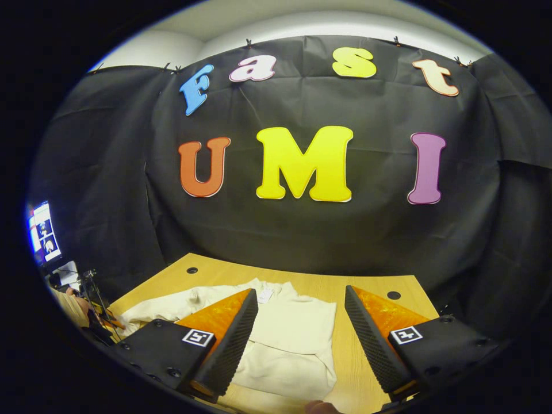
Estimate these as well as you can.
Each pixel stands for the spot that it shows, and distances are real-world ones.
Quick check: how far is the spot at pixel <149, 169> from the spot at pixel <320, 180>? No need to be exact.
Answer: 97 centimeters
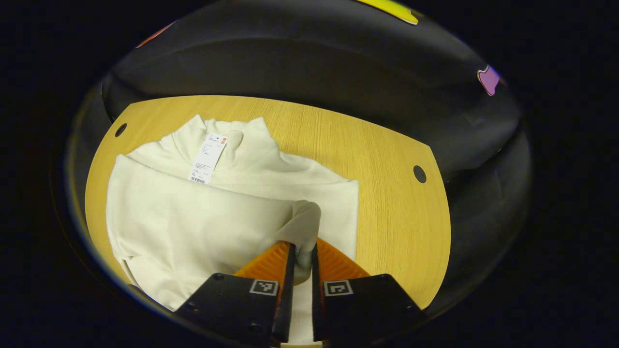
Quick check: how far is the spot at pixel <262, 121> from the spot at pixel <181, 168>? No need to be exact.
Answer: 20 centimeters
